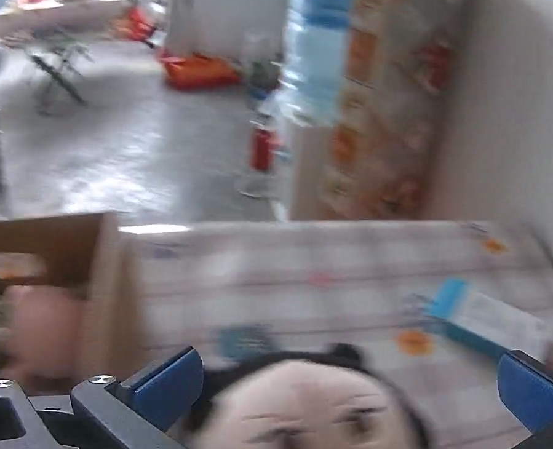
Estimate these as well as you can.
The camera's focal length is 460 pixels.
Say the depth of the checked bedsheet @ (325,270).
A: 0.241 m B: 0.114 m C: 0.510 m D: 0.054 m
C
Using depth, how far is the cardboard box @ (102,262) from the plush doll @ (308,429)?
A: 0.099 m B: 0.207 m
B
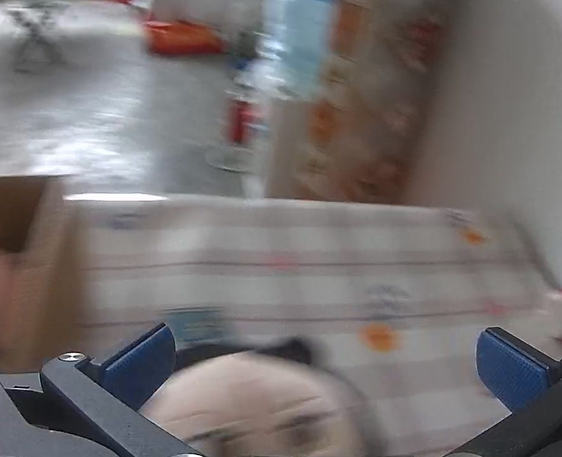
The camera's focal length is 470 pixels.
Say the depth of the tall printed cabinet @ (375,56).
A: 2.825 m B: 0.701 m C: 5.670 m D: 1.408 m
B
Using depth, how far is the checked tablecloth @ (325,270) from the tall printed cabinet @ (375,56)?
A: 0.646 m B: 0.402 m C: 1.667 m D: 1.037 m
B
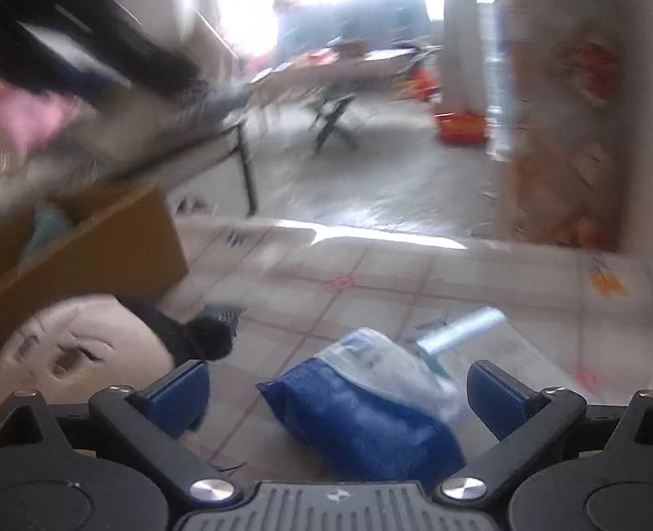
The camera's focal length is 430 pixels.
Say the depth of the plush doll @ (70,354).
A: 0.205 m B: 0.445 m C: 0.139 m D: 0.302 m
A
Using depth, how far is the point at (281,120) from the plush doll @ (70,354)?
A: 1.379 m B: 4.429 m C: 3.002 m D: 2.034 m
C
